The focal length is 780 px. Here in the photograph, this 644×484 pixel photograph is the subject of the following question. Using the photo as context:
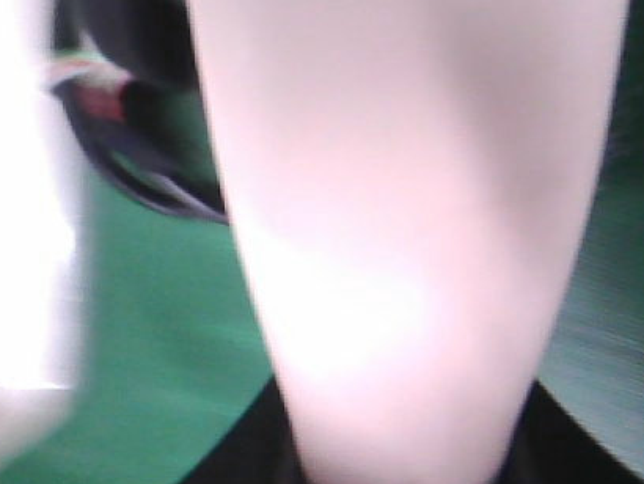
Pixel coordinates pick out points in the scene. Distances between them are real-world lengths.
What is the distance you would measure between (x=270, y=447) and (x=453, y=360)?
0.89 inches

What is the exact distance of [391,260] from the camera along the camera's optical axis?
8.8 centimetres

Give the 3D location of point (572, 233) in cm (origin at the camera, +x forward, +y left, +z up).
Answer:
(9.5, -3.1, 0.1)

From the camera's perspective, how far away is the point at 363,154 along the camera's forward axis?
0.084 meters

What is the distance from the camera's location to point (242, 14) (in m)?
0.082

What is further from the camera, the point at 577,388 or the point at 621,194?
the point at 577,388

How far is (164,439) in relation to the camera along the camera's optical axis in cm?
19.1

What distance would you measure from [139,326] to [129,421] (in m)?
0.028

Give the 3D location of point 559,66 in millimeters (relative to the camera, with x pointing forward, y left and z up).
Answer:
(83, -26, 19)

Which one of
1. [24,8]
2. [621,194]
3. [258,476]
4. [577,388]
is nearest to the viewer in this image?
[258,476]

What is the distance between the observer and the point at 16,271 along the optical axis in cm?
20.5

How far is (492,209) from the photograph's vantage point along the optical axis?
0.087 metres

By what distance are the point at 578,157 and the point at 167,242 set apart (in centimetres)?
9.9

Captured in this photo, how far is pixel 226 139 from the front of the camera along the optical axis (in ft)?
0.296

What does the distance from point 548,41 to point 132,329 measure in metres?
0.123

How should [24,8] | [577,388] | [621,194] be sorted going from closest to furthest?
[621,194]
[577,388]
[24,8]

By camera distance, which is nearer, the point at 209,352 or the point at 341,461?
the point at 341,461

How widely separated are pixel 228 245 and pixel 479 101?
9.2 cm

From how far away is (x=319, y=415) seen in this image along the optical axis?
3.91 inches

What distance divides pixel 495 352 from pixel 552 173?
0.022 metres

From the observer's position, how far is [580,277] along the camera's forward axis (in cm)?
14.9

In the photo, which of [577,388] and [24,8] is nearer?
[577,388]

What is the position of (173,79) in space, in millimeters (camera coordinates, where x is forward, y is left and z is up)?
(159, 30, 33)
